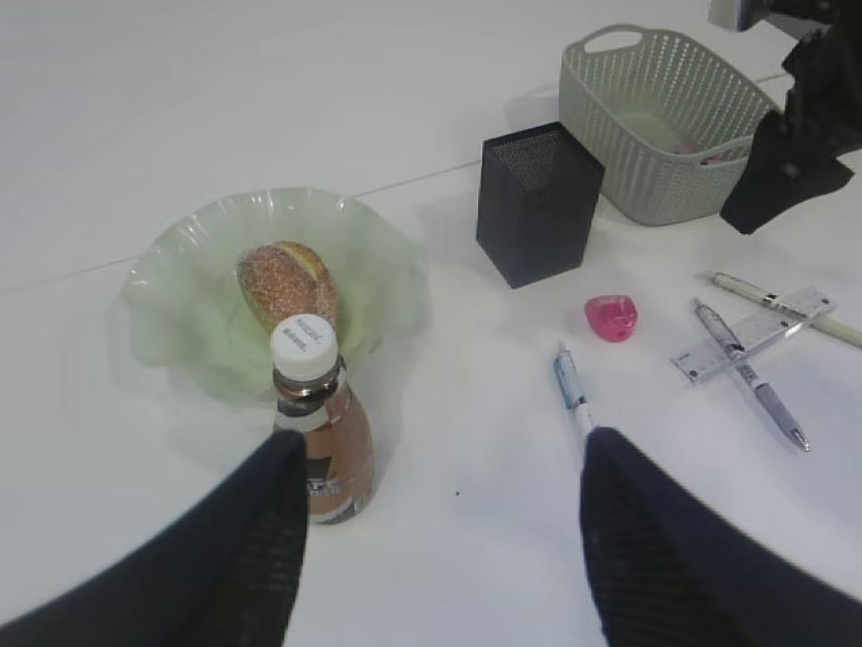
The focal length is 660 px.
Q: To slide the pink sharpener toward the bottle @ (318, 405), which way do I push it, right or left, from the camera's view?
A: Left
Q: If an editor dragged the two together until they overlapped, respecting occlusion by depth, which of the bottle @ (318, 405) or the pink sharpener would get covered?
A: The pink sharpener
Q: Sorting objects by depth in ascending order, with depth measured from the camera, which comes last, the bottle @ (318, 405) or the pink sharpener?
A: The pink sharpener
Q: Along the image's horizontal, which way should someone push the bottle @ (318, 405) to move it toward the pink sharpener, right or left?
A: Right
